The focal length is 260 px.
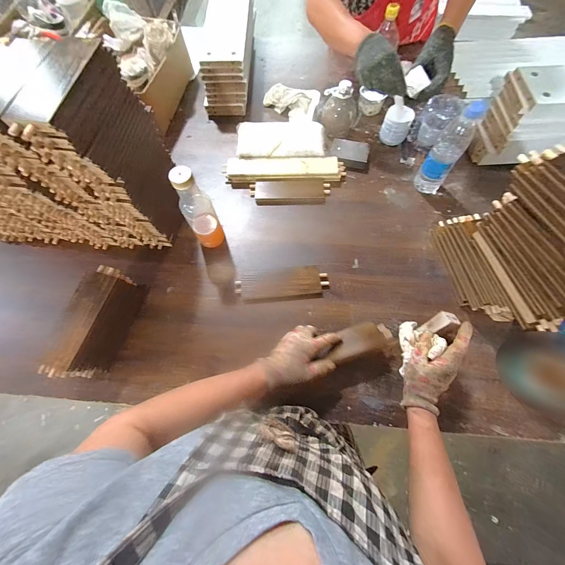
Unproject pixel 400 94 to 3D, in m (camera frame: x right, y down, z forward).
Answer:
(0.281, -0.447, 0.616)

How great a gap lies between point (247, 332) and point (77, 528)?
1.250 feet

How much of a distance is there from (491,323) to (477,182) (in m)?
0.368

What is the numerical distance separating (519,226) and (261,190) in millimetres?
517

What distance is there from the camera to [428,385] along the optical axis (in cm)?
40.7

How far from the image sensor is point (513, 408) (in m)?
0.487

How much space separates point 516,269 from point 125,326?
0.732 metres

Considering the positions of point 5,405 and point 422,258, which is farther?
point 5,405

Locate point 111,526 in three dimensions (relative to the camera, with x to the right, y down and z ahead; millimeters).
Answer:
(-123, 175, 186)

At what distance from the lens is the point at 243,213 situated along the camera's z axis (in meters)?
0.659

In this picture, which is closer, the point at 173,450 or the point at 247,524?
the point at 247,524

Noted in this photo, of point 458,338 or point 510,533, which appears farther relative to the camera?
point 510,533

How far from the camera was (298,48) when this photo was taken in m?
0.882

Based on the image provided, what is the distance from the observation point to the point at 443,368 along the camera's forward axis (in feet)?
1.320

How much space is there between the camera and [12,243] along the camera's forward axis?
24.81 inches

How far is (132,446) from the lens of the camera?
1.064 feet

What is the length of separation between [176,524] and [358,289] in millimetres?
488

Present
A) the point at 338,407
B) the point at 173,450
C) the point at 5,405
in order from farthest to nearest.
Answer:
the point at 5,405
the point at 338,407
the point at 173,450

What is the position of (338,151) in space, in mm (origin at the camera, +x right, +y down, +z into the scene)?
(148, -346, 684)

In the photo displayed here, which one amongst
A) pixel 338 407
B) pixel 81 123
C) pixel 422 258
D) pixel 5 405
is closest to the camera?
pixel 81 123

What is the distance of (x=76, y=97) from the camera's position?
1.169ft

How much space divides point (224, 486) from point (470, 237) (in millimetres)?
557

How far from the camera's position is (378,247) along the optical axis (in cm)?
61.5
